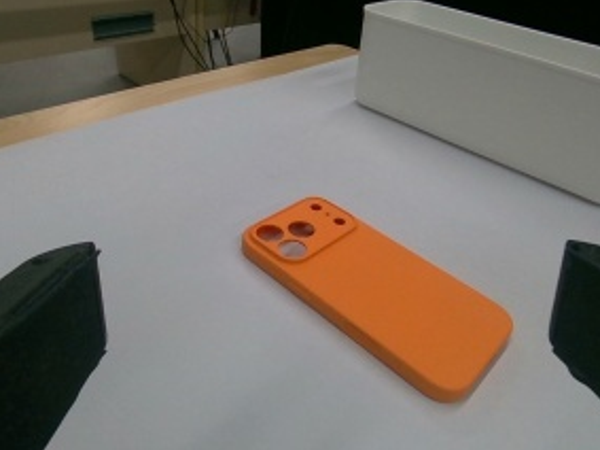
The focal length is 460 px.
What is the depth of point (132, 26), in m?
1.463
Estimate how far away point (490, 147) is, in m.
0.403
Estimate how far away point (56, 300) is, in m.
0.070
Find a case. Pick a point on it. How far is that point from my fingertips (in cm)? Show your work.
Where the fingertips would meet: at (317, 260), depth ~ 11.4 cm
Case: at (374, 293), depth ~ 25.3 cm
Ahead = object depth - fingertip depth = 25.3 - 11.4 = 13.9 cm
Right of the fingertips ~ 4.3 cm
Down from the fingertips ~ 2.8 cm
Distance = sqrt(ahead**2 + right**2 + down**2) = sqrt(13.9**2 + 4.3**2 + 2.8**2) = 14.8 cm
